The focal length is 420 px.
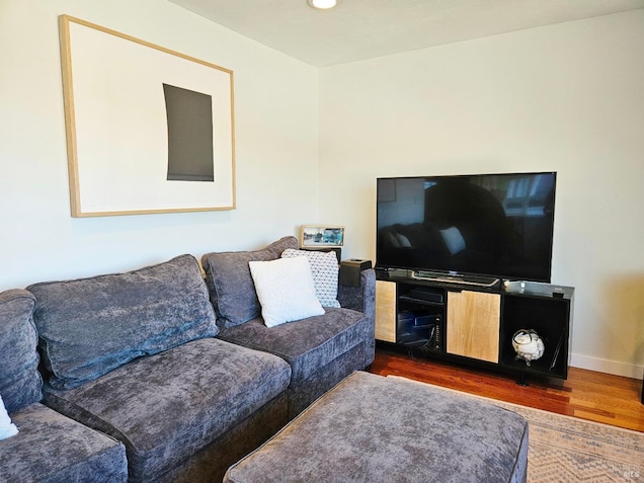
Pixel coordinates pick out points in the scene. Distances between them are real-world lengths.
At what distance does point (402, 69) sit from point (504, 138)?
101 cm

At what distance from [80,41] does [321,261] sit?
183cm

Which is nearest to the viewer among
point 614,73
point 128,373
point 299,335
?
point 128,373

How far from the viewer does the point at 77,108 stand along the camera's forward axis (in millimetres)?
2099

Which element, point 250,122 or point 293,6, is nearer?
point 293,6

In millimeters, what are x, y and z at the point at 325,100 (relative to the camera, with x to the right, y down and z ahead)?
(32, -1296, 3889)

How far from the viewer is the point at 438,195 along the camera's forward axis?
302 cm

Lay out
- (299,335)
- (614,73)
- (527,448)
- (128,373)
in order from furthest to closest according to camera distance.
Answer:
(614,73), (299,335), (128,373), (527,448)

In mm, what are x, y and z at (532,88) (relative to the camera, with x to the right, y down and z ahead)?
(1481, -1078, 2973)

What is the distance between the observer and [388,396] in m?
1.67

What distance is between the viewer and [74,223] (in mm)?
2149

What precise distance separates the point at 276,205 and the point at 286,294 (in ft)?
3.76

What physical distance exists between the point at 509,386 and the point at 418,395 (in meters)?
1.40

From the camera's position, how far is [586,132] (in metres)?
2.83

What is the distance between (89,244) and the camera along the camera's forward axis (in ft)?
7.29

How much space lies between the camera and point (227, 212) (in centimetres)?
302

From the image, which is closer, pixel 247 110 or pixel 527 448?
pixel 527 448

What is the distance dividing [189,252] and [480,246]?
77.8 inches

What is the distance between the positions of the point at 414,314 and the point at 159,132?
220cm

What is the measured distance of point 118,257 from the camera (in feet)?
7.74

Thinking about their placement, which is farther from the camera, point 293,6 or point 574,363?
point 574,363

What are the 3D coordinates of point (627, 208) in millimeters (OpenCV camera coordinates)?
(1993, -218, 2751)

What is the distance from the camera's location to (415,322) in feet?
10.6
